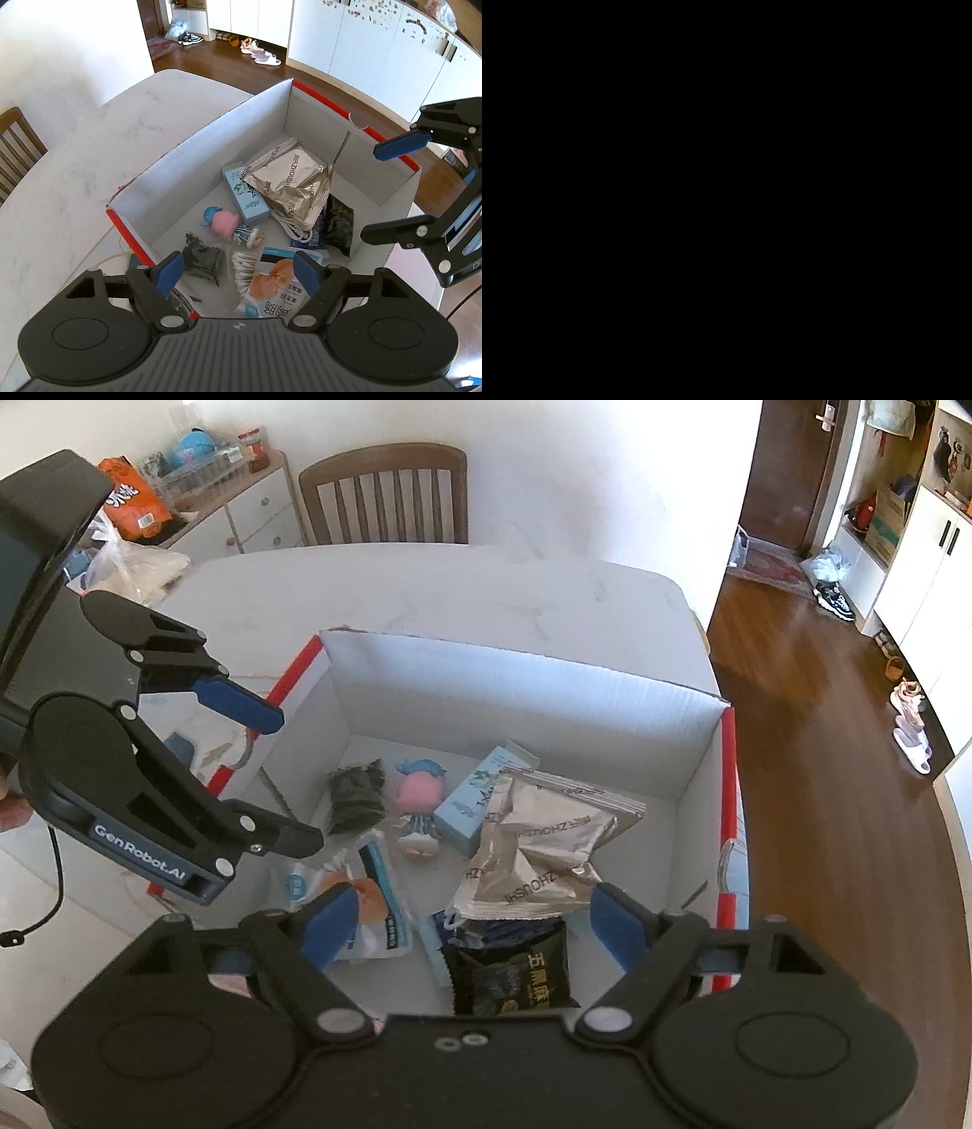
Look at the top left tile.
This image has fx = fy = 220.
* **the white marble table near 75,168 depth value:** 0.319 m
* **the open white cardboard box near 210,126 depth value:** 0.219 m
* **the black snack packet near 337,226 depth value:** 0.242 m
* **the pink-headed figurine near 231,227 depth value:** 0.252 m
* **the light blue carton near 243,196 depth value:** 0.262 m
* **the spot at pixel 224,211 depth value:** 0.261 m
